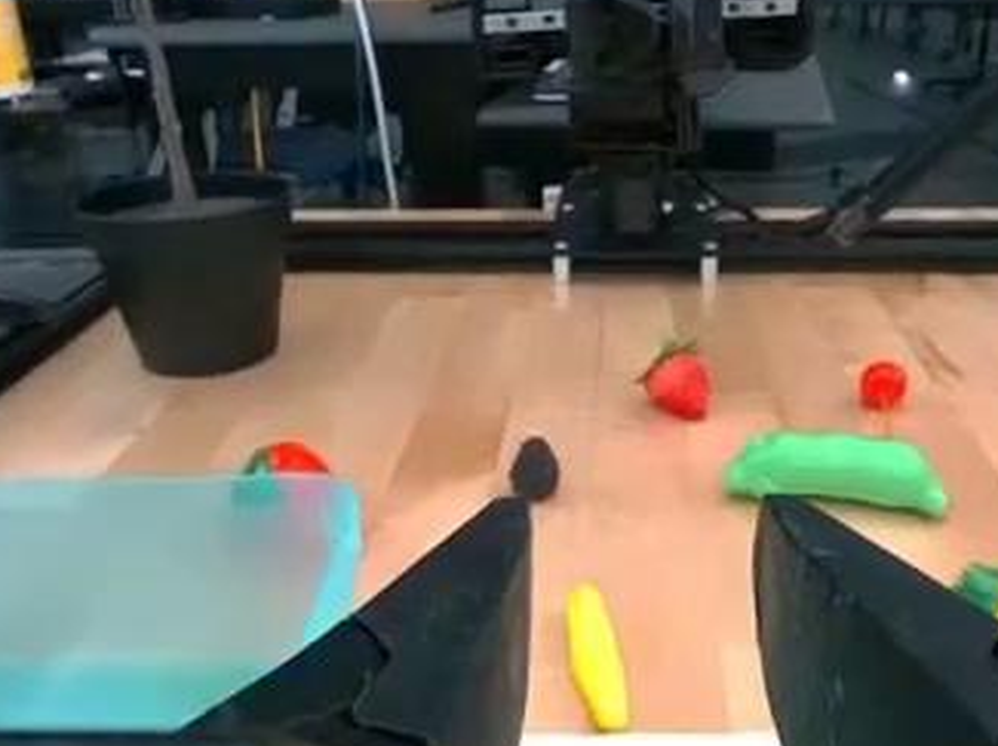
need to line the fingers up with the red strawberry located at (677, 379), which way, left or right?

right

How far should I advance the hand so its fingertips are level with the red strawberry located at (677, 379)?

about 39.2 centimeters

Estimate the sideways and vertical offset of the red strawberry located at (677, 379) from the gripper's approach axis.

right by 5.0 centimeters, down by 12.7 centimeters

